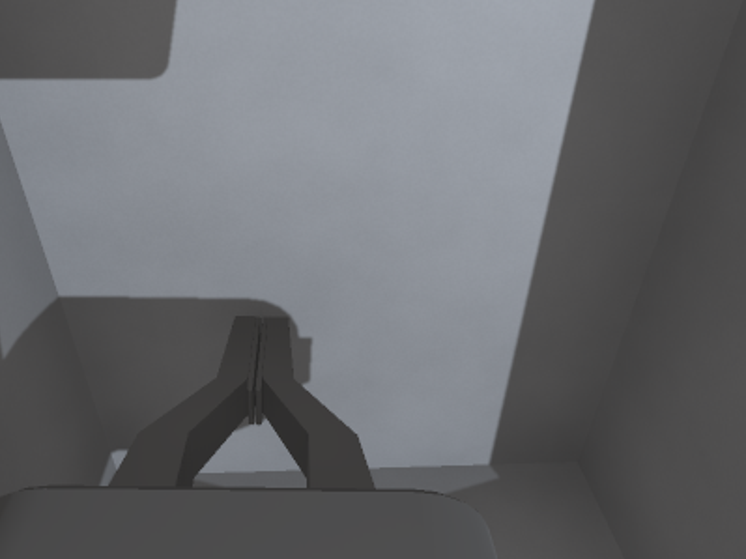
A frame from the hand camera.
Prompt: Relative to the hand, does the bin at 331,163 fall on the left or right?
Response: right

Prompt: Relative to the gripper, how far over to the left or right is the surface at 387,122?
Response: right 3.3 centimeters

Prompt: For the gripper to line up with the bin, what vertical move in the gripper's own frame is needed?
Response: up 5.1 centimeters

